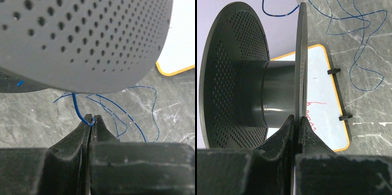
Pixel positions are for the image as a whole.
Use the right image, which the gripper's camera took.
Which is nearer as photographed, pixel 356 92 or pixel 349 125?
pixel 356 92

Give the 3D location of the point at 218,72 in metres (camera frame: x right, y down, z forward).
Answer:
(-0.057, -0.019, 0.137)

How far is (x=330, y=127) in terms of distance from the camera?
0.56 m

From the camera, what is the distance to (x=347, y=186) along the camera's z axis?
0.098ft

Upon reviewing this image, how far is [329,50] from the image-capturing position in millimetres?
580

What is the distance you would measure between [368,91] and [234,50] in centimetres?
38.7

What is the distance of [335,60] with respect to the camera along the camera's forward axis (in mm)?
566

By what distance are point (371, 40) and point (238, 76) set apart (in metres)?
0.36

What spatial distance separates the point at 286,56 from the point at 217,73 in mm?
474

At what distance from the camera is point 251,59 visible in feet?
0.61

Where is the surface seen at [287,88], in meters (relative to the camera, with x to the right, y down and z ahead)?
(-0.006, -0.008, 0.162)

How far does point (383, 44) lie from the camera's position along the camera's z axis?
1.240ft

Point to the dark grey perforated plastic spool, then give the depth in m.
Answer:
(256, 98), 0.163 m

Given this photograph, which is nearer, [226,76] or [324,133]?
[226,76]

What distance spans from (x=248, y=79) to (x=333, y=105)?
16.91 inches

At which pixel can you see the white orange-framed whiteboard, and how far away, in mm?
(321, 93), 566 mm

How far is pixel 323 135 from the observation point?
22.37 inches

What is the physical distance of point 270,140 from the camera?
0.304 feet

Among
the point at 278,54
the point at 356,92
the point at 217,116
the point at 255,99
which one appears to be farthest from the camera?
the point at 278,54
